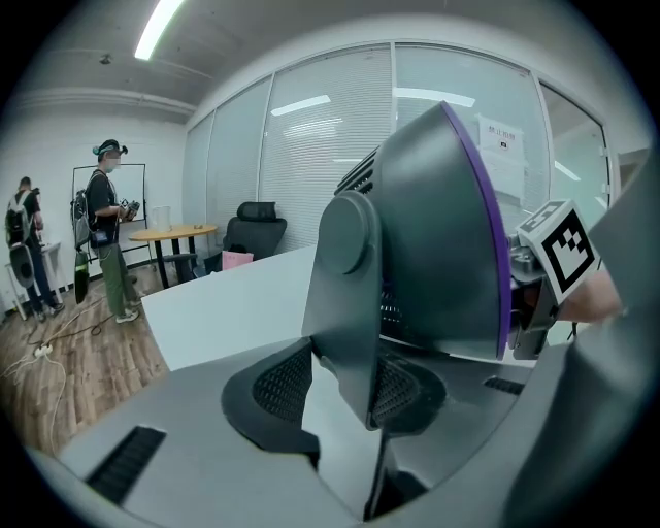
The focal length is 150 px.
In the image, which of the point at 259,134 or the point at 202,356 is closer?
the point at 202,356

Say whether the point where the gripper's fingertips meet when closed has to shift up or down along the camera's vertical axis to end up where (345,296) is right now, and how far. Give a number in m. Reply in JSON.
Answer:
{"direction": "up", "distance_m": 0.037}

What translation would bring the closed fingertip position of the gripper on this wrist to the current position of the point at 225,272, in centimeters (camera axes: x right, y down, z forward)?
(-36.3, -2.4, 35.3)

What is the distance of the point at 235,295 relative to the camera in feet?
1.153

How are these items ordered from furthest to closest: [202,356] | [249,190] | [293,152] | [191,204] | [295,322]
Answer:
[191,204] > [249,190] > [293,152] > [295,322] > [202,356]

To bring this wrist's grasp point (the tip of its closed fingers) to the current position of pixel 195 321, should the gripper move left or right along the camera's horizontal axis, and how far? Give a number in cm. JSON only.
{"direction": "left", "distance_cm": 27.7}

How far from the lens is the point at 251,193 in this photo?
1.301m

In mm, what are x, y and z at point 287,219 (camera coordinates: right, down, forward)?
(-357, -362, 1203)

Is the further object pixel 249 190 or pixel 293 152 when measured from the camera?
pixel 249 190

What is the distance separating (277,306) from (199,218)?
2.463 meters

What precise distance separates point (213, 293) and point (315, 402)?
1.159 ft

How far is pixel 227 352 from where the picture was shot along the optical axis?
0.649 ft

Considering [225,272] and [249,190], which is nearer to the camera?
[225,272]

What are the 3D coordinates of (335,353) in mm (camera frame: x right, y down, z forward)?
(2, 53, 85)

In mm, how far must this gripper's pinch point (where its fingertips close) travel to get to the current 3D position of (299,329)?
192

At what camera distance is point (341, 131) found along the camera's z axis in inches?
34.13

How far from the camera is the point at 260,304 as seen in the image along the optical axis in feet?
1.085

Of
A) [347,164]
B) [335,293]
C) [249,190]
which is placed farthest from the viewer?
[249,190]

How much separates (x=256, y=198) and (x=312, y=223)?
648mm

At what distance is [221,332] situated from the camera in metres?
0.232

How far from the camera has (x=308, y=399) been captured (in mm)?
154

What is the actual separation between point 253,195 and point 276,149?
47.0 cm

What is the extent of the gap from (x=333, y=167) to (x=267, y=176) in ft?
2.018

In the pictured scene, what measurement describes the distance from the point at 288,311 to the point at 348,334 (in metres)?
0.274

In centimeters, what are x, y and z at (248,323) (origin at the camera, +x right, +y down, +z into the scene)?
(-16.0, 11.4, 26.8)

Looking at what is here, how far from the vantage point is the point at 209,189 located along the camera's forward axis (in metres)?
1.582

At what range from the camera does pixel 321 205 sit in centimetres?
106.2
